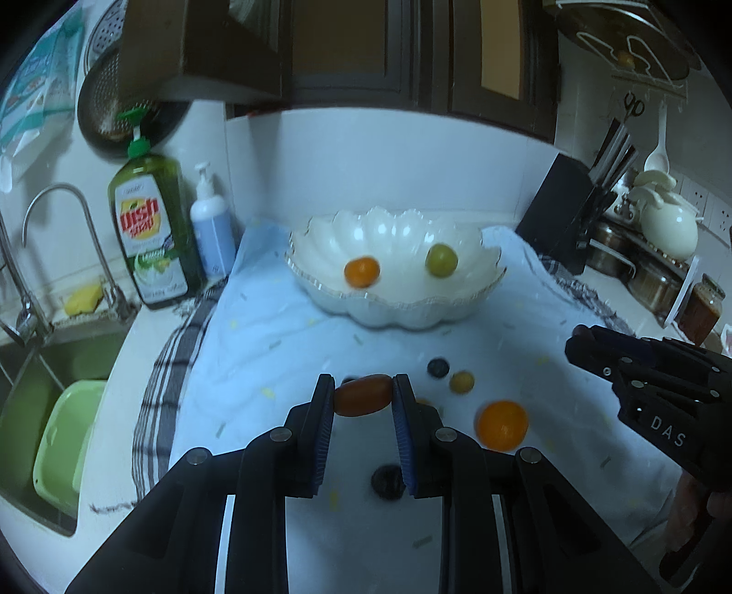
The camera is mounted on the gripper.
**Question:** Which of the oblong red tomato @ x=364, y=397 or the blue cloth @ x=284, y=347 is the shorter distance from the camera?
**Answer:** oblong red tomato

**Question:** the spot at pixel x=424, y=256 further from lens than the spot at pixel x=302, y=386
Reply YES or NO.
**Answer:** YES

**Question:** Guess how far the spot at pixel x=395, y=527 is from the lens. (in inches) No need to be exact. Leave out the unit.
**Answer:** 6

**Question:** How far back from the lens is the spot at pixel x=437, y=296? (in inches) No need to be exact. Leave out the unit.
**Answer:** 14

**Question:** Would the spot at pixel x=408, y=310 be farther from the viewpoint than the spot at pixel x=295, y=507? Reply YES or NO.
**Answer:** YES

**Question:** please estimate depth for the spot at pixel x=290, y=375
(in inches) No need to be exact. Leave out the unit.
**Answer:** 10

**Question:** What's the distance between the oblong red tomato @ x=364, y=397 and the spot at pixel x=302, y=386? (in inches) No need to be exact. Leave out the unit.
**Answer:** 6

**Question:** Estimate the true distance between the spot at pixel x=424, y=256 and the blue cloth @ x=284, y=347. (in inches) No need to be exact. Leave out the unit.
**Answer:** 11

